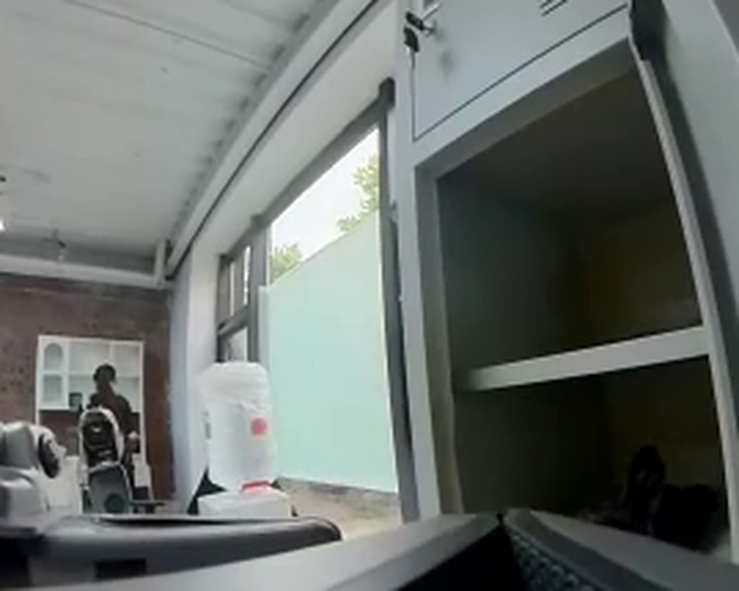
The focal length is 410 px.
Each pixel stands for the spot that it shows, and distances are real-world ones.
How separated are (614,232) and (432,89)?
39.5cm

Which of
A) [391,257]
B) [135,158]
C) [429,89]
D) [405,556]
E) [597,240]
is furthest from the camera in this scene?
[135,158]

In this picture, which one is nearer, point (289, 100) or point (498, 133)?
point (498, 133)

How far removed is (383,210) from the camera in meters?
1.693

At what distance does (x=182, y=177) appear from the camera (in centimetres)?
312.2

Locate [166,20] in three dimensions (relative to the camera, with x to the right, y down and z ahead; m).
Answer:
(-1.019, -1.254, 1.787)

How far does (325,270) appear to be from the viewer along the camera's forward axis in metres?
2.245

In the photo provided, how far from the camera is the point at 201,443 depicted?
3358 mm

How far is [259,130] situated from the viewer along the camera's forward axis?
2.326m

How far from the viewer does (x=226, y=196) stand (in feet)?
9.497

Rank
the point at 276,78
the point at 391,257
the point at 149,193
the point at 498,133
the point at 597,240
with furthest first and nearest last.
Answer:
the point at 149,193
the point at 276,78
the point at 391,257
the point at 597,240
the point at 498,133

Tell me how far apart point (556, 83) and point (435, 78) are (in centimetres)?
15.7

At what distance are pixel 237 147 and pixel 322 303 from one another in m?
1.085

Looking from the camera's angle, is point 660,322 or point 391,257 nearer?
point 660,322

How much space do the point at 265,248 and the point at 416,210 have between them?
2801 mm

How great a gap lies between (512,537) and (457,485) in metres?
0.278

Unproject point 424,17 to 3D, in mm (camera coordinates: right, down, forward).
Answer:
(47, -324, 438)

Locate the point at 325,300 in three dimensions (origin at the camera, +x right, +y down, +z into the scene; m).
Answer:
(-0.228, 0.028, 2.216)

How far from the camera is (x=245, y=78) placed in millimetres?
2204

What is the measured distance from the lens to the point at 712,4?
8.3 centimetres

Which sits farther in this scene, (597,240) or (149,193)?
(149,193)

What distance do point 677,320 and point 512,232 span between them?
0.960 ft

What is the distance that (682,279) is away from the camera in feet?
1.609
